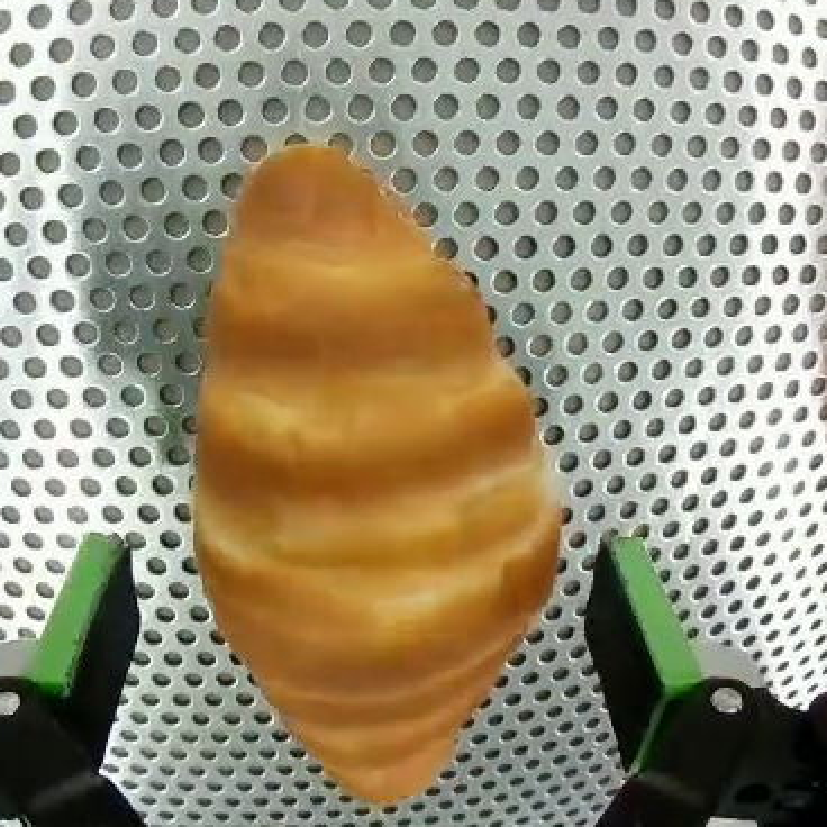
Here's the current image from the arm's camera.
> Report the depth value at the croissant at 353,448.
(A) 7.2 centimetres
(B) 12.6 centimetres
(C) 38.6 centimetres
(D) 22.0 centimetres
B
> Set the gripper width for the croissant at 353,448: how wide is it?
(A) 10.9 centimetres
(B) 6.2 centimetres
B
